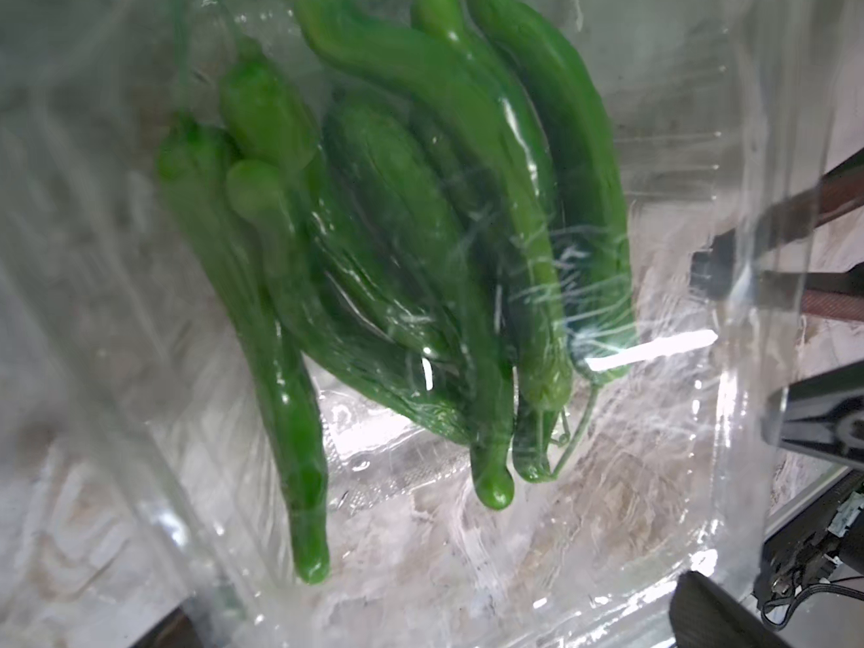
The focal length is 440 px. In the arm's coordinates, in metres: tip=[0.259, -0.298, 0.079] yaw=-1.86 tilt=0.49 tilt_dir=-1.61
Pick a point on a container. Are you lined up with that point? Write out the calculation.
Container: pixel (10, 46)
Going straight down, the gripper lands at: (372, 442)
Gap right in the image ≈ -0.065 m
Gap up in the image ≈ 0.102 m
Image right, in the arm's axes = (cos(yaw), sin(yaw)) = (cos(-1.86), sin(-1.86)) = (-0.285, -0.958)
Image up, in the arm's axes = (-sin(yaw), cos(yaw)) = (0.958, -0.285)
Move = gap right × image right + gap up × image up = -0.065 × (-0.285, -0.958) + 0.102 × (0.958, -0.285) = (0.116, 0.033) m
Target = tip + move = (0.259, -0.298) + (0.116, 0.033) = (0.375, -0.265) m
Distance to move = √(0.116² + 0.033²) = 0.121 m
Lined up (within 0.02 m)? 0.121 ≥ 0.02, so no
